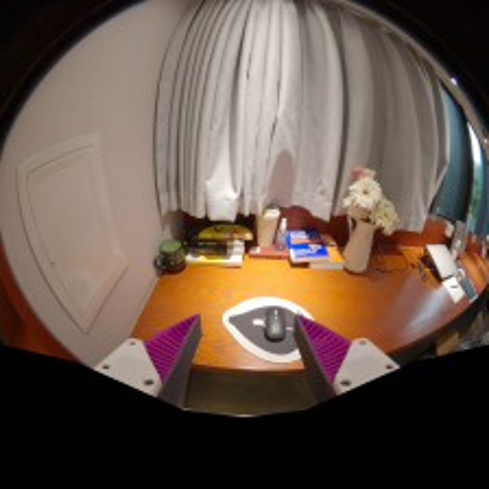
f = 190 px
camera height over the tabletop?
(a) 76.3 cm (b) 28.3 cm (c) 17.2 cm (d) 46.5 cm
(d)

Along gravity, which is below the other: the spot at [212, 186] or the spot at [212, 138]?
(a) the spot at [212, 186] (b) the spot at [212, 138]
(a)

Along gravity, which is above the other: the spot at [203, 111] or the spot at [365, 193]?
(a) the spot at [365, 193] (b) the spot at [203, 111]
(b)

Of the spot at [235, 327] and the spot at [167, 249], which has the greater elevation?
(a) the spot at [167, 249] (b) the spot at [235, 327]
(a)

